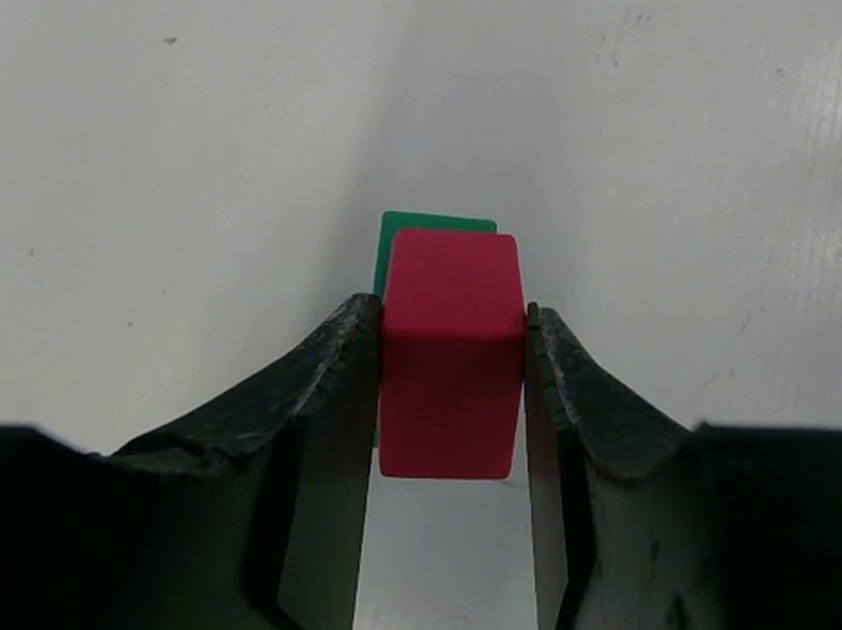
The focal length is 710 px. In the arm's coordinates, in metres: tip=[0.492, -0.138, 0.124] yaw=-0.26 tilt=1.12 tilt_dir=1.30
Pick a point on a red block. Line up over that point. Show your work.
Red block: pixel (456, 313)
Where the gripper would land: (453, 322)
Gap right in the picture ≈ 0.000 m
Gap up in the picture ≈ 0.002 m
Picture right, in the arm's axes = (cos(yaw), sin(yaw)) = (cos(-0.26), sin(-0.26)) = (0.966, -0.257)
Picture up, in the arm's axes = (-sin(yaw), cos(yaw)) = (0.257, 0.966)
Move = gap right × picture right + gap up × picture up = 0.000 × (0.966, -0.257) + 0.002 × (0.257, 0.966) = (0.001, 0.002) m
Target = tip + move = (0.492, -0.138) + (0.001, 0.002) = (0.493, -0.136) m
Distance to move = √(0.001² + 0.002²) = 0.002 m
Already lined up (within 0.02 m)? 0.002 < 0.02, so yes
